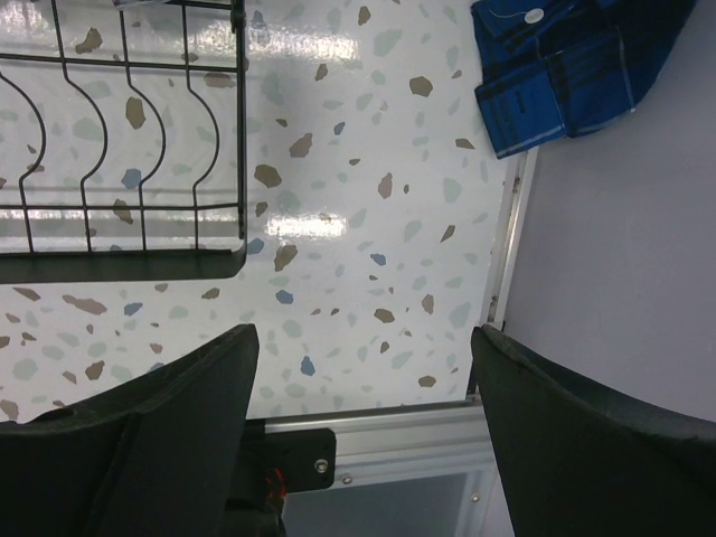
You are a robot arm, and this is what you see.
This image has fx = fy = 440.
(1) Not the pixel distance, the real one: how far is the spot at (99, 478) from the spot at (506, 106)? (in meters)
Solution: Approximately 0.353 m.
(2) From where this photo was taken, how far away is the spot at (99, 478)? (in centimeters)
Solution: Approximately 6.2 cm.
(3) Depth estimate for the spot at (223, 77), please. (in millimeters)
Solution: I'd say 304 mm.
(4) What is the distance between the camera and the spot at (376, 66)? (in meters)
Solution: Estimated at 0.324 m.
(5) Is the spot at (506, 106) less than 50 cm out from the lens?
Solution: yes
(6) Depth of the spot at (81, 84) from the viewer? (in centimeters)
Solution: It's 28.7 cm away.
